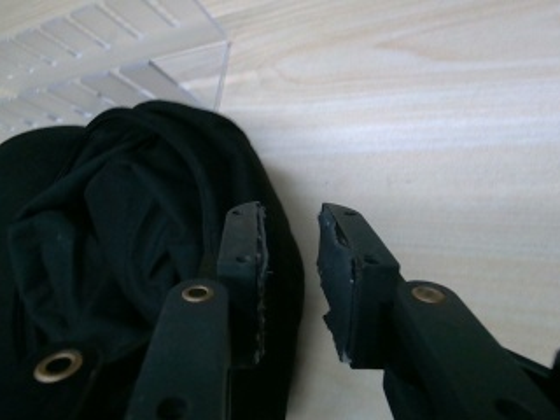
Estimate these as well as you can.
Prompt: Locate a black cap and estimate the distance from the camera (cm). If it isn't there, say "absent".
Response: x=105, y=263, 24.0 centimetres

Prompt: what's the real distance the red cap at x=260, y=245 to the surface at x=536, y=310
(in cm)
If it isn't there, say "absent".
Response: absent

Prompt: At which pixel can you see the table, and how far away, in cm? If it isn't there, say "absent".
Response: x=455, y=112, 20.8 centimetres

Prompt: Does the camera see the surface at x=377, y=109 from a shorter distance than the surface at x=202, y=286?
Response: no

